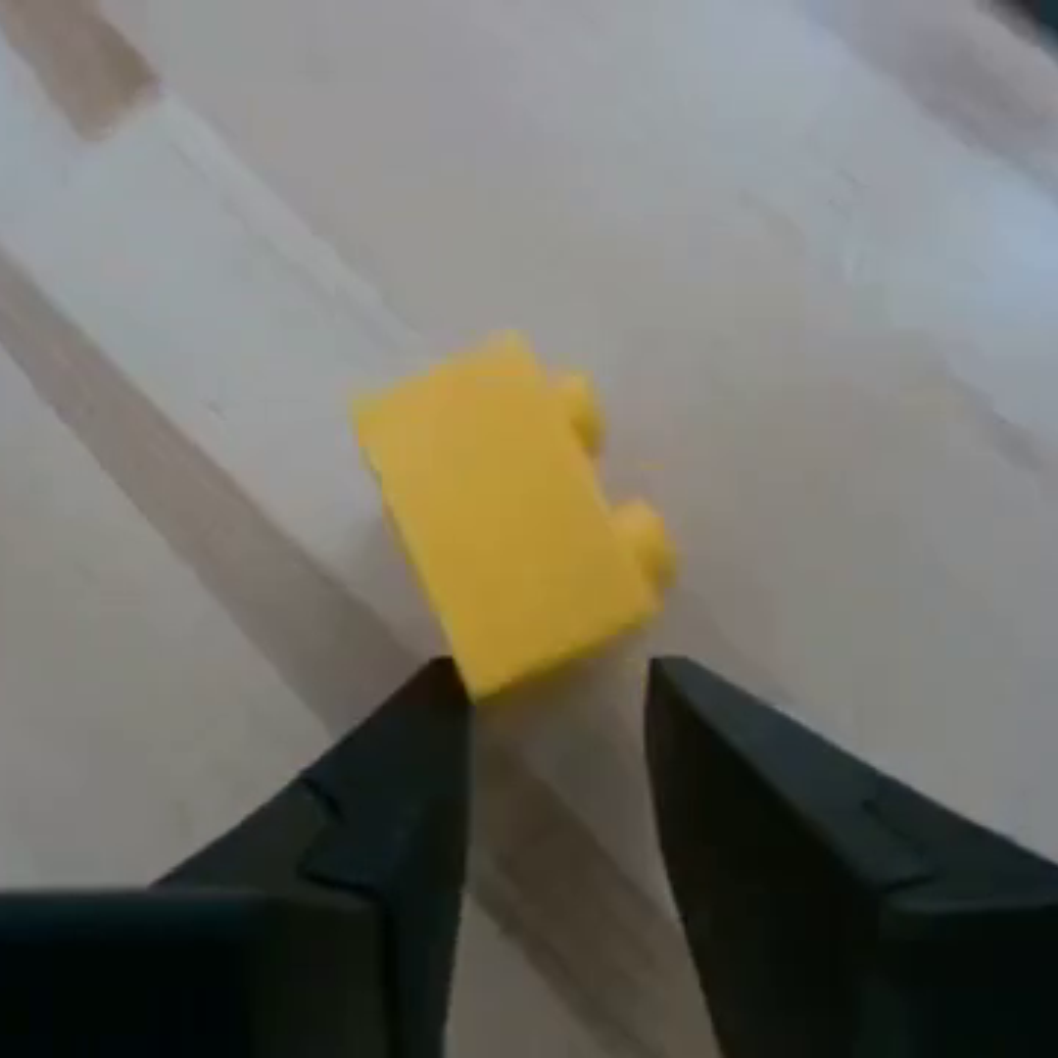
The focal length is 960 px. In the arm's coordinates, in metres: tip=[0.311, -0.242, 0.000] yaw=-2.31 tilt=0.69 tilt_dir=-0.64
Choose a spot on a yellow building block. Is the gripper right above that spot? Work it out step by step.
Yellow building block: pixel (506, 551)
Going straight down, the gripper lands at: (570, 704)
Offset right in the picture ≈ -0.006 m
Offset up in the picture ≈ 0.011 m
Picture right, in the arm's axes = (cos(yaw), sin(yaw)) = (cos(-2.31), sin(-2.31)) = (-0.674, -0.739)
Picture up, in the arm's axes = (-sin(yaw), cos(yaw)) = (0.739, -0.674)
Move = offset right · picture right + offset up · picture up = -0.006 · (-0.674, -0.739) + 0.011 · (0.739, -0.674) = (0.012, -0.003) m
New position = tip + move = (0.311, -0.242) + (0.012, -0.003) = (0.323, -0.245) m
Distance to move = √(0.012² + (-0.003)²) = 0.012 m
Lined up (within 0.02 m)? 0.012 < 0.02, so yes
